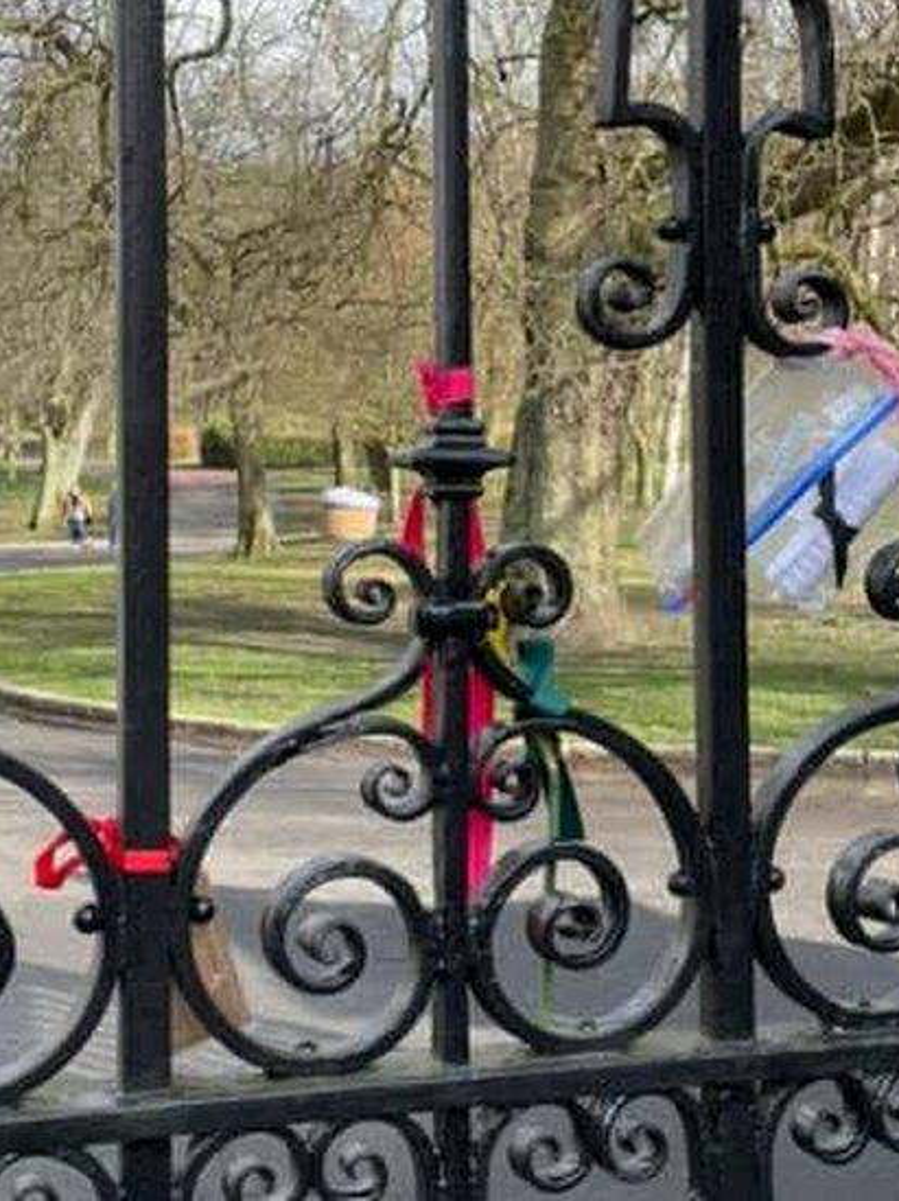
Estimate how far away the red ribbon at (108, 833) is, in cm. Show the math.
Edges: (31, 861), (175, 841)
Actual span: about 11.3 cm
Span in pixels = sqrt((175 - 31)^2 + (861 - 841)^2) = 145 px
Focal length: about 2380 px
Depth = focal length * actual span / span in pixels = 2380 * 11.3 / 145 = 185.5 cm
